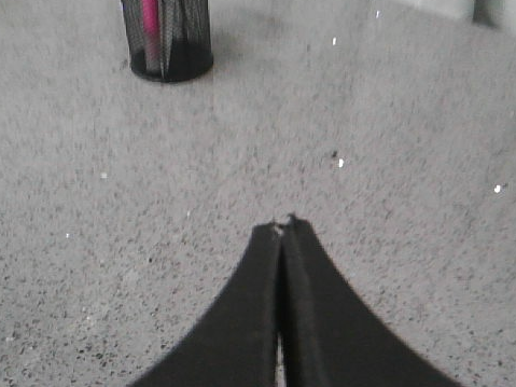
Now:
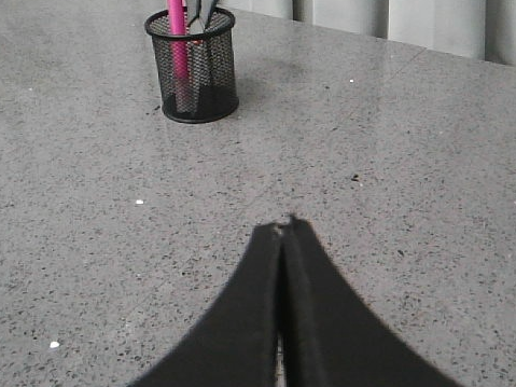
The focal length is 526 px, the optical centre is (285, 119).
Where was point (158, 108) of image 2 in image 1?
[126, 63]
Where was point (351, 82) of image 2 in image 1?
[334, 42]
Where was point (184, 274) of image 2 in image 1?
[151, 261]
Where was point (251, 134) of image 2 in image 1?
[226, 99]
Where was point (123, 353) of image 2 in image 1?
[83, 349]
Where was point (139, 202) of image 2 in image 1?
[104, 175]
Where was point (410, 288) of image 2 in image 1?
[387, 282]
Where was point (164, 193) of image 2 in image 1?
[131, 166]
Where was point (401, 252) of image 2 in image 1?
[378, 242]
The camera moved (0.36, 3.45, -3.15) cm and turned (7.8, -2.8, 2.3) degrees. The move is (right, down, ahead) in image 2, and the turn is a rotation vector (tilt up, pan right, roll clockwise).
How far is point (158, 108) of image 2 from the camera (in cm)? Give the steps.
In image 1: (126, 63)
Lens distortion: small
Corrected for the turn = (126, 63) rotated by (-7.8, 2.8, -2.3) degrees = (154, 141)
Shift in y = 141 - 108 = 33 px
Pixels from centre = 141 - 119 = 22 px
Depth = (focal length * move down - pixels from centre * move ahead) / shift = (526 * 3.45 - 22 * (-3.15)) / 33 = (1814.7 - (-69.3)) / 33 = 1884 / 33 = 57.1 cm
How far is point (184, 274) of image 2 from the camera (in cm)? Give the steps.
In image 1: (151, 261)
Lens distortion: small
Corrected for the turn = (151, 261) rotated by (-7.8, 2.8, -2.3) degrees = (180, 344)
Shift in y = 344 - 274 = 70 px
Pixels from centre = 344 - 119 = 225 px
Depth = (focal length * move down - pixels from centre * move ahead) / shift = (526 * 3.45 - 225 * (-3.15)) / 70 = (1814.7 - (-708.75)) / 70 = 2523.45 / 70 = 36.0 cm
